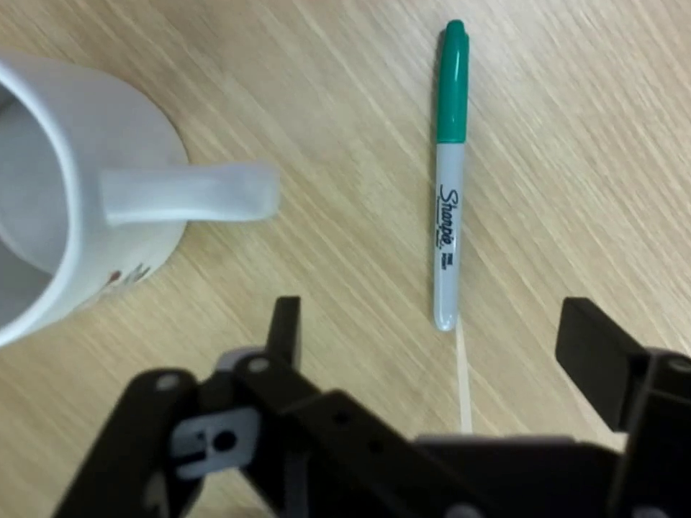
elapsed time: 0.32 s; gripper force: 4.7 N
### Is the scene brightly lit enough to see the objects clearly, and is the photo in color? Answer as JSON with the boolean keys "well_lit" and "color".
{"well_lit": true, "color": true}

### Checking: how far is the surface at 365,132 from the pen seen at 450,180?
0.044 m

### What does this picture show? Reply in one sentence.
A robot gripper is positioned over a wooden-looking surface holding a green-capped Sharpie marker and a white mug lying on its side.

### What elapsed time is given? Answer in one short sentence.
The elapsed time is 0.32 s.

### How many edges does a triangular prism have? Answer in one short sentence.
A triangular prism has nine edges.

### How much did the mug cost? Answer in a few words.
Can't tell from the photo.

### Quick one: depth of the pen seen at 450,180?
0.237 m

